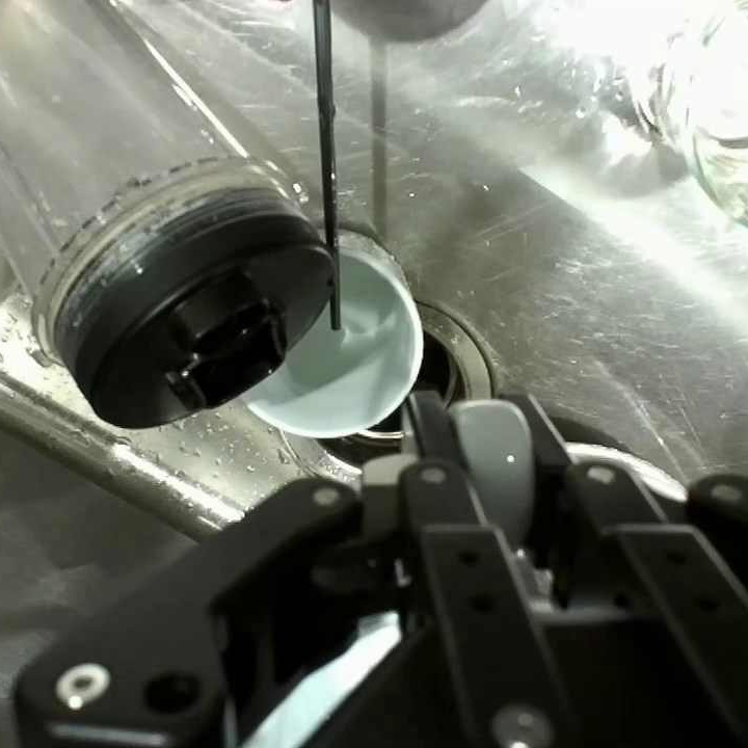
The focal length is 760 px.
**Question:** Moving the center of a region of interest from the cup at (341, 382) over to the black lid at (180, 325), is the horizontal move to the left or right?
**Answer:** left

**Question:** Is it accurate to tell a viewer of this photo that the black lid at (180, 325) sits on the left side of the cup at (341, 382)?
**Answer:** yes

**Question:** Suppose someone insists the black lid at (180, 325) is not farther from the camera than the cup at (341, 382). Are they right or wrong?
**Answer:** right

